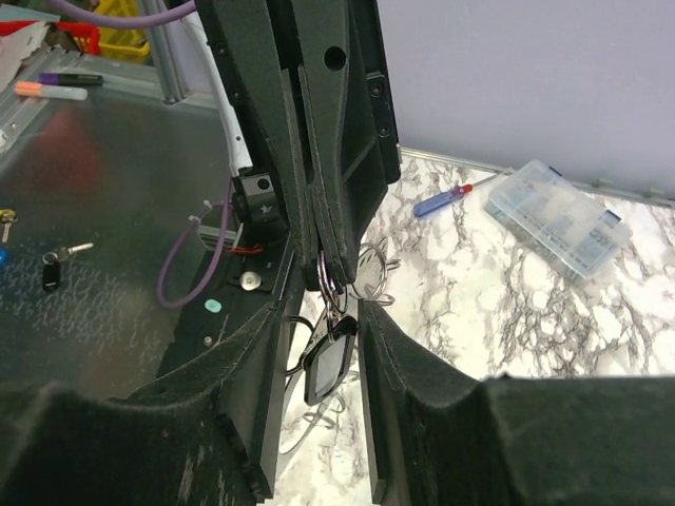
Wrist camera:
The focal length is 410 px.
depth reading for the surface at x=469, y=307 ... 60.9 cm
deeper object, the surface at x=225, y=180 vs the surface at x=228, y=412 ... The surface at x=225, y=180
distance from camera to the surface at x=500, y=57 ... 64.0 cm
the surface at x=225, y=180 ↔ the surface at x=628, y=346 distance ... 67.2 cm
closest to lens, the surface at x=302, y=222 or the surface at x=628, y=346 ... The surface at x=302, y=222
